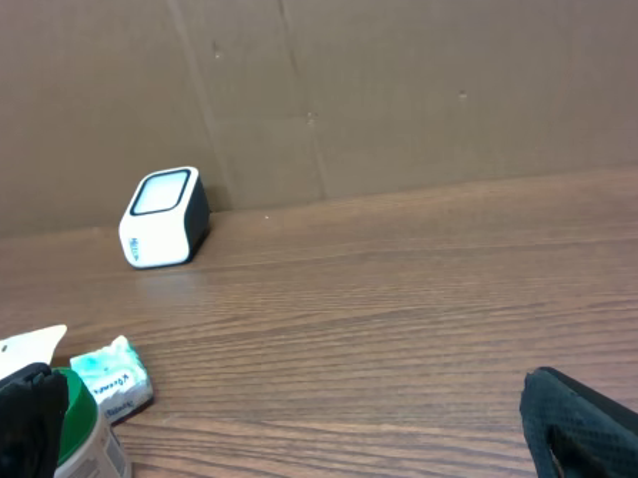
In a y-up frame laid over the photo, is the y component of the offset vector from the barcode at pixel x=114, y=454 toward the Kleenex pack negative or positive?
Positive

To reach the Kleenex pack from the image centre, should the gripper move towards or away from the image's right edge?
Away from

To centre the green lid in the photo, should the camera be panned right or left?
Left

